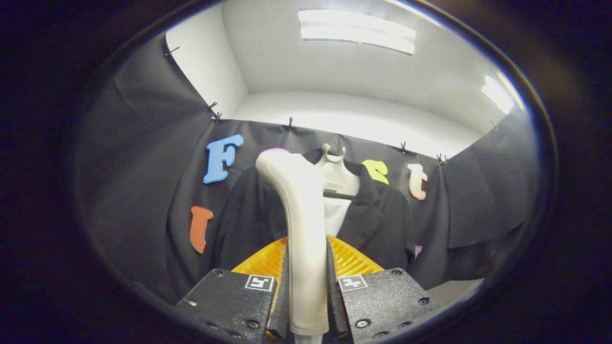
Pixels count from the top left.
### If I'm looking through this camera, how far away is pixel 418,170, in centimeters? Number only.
87

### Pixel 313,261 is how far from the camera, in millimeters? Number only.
94

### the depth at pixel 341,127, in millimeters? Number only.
1506

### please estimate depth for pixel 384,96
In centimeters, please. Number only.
176

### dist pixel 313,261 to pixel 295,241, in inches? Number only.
1

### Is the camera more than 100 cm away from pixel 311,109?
Yep.

